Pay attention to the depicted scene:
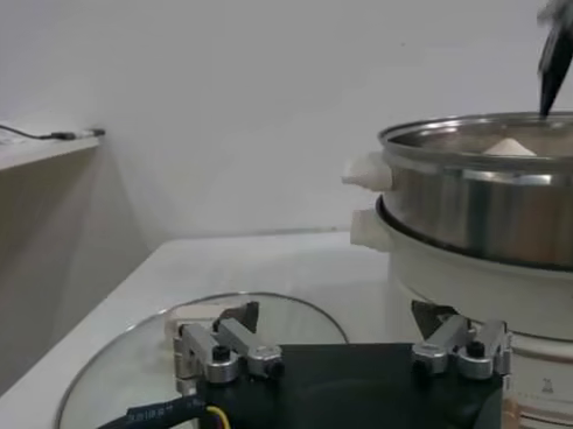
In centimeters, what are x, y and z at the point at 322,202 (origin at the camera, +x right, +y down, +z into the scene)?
(6.9, -2.3, 72.0)

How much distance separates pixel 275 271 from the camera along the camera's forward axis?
1.967 ft

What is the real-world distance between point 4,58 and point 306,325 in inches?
27.27

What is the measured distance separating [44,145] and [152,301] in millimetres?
306

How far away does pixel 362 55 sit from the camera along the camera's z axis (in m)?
0.63

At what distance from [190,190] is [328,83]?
0.32 m

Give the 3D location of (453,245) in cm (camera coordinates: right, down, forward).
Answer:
(12.3, 2.3, 27.4)

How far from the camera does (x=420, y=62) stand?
0.62 meters

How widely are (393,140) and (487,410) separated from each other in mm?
312

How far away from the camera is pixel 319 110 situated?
668 mm

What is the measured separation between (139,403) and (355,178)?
0.954ft

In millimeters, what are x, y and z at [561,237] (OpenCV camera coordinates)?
(172, 14, 225)

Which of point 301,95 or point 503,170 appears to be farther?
point 301,95

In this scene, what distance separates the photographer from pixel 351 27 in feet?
2.03

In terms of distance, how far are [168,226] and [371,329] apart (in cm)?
47.9

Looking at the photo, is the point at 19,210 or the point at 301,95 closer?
the point at 301,95

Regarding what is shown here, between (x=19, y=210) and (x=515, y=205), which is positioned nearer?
(x=515, y=205)

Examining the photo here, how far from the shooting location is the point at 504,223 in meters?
0.24

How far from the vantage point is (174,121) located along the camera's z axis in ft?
2.30

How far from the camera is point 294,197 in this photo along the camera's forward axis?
28.46 inches

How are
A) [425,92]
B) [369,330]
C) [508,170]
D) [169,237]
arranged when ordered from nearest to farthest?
[508,170] < [369,330] < [425,92] < [169,237]

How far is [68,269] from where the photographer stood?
2.684 ft

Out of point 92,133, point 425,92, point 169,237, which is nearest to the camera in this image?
point 425,92
